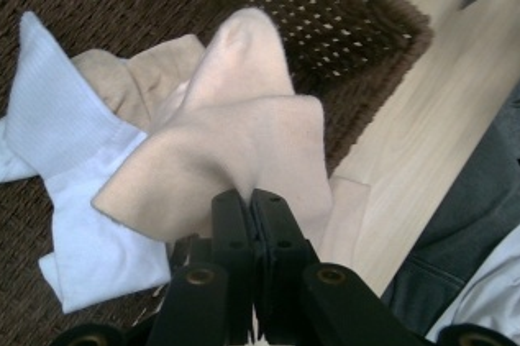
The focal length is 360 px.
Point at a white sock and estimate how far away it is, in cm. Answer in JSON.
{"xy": [68, 135], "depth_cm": 24.7}
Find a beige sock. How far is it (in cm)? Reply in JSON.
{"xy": [237, 140], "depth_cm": 12.3}
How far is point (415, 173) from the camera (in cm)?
33.4
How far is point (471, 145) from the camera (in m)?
0.35
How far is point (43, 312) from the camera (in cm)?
26.6
